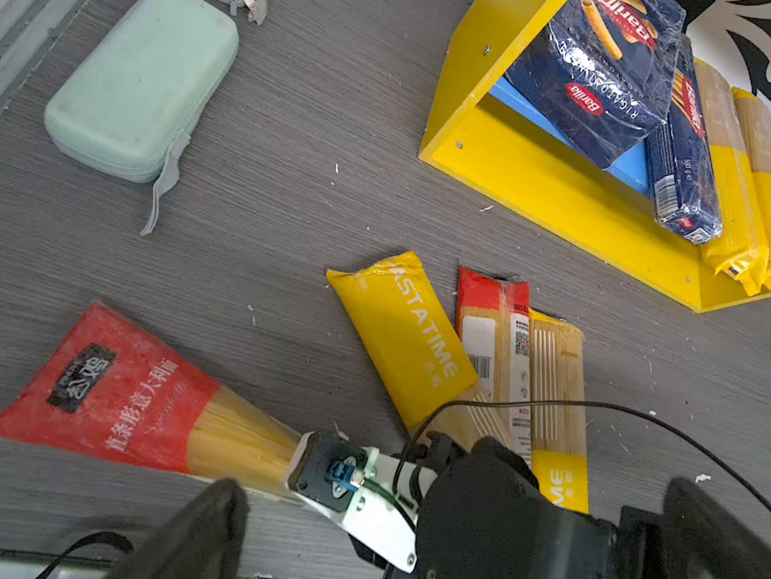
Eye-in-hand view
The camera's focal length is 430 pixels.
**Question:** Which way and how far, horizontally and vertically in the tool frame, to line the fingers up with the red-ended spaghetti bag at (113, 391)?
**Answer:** left 0.223 meters, then down 0.118 meters

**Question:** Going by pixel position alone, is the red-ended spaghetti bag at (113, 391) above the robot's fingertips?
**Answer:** yes

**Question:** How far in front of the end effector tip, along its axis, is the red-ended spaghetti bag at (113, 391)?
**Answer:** 0.165 meters

